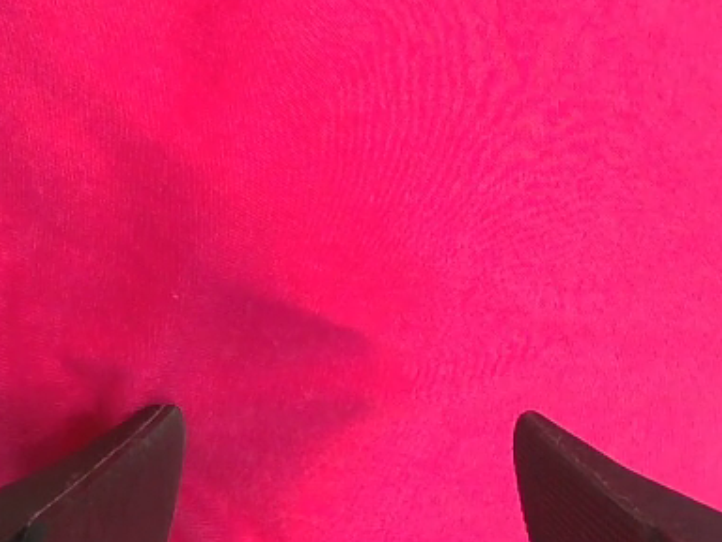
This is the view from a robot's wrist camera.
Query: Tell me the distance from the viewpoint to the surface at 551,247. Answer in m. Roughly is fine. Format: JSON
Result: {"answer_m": 0.19}
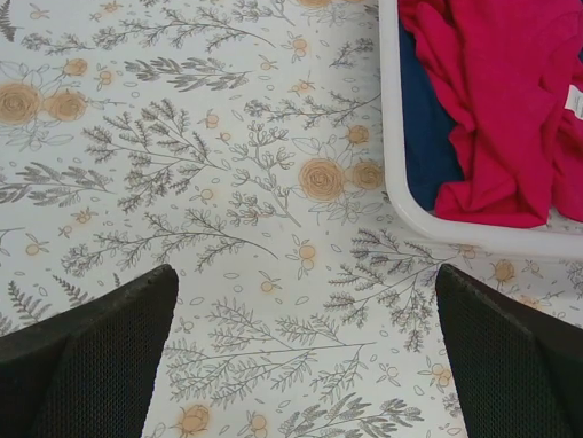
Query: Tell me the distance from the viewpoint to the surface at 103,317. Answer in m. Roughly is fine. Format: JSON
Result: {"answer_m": 0.10}
